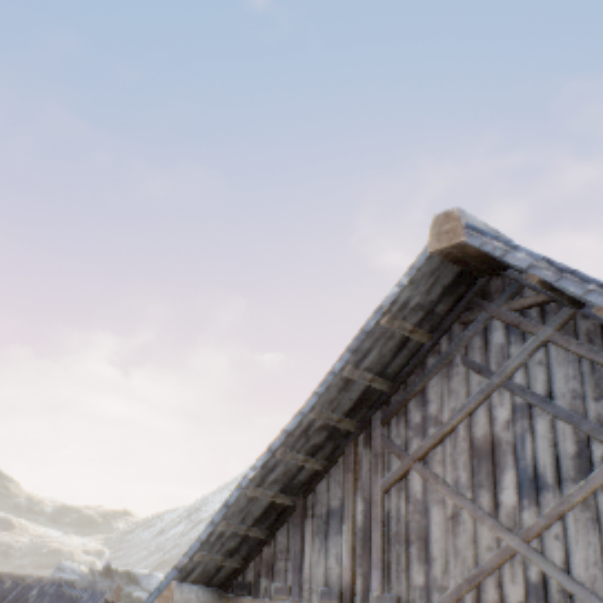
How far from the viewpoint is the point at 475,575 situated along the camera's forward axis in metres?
5.57

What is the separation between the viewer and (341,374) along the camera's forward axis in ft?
20.7

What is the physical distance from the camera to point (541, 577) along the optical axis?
5287 mm

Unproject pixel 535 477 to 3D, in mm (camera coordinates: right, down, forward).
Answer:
(1574, 1247, 5541)

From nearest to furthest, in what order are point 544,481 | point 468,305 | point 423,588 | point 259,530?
point 544,481 < point 423,588 < point 468,305 < point 259,530

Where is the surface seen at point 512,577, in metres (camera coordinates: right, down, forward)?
(1.38, 1.91, 5.42)

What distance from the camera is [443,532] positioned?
5.88 m

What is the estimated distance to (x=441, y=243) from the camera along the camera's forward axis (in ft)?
19.3

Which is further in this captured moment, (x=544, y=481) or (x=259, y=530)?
(x=259, y=530)

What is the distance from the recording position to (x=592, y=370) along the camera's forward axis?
18.1ft

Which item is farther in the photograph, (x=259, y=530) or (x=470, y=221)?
(x=259, y=530)

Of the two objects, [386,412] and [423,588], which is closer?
[423,588]

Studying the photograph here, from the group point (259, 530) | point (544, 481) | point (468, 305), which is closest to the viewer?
point (544, 481)

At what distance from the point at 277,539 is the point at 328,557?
68 centimetres

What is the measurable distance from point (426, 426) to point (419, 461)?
11.7 inches

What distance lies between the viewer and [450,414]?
6.18m

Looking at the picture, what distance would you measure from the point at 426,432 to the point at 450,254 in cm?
150

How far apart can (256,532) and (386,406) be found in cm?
179

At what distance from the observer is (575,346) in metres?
5.61

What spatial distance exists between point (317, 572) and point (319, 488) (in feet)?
2.41

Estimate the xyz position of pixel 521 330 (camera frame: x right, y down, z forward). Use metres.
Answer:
(1.62, 0.22, 5.98)

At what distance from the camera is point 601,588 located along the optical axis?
5.02m

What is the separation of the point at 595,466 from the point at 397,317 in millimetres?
1758
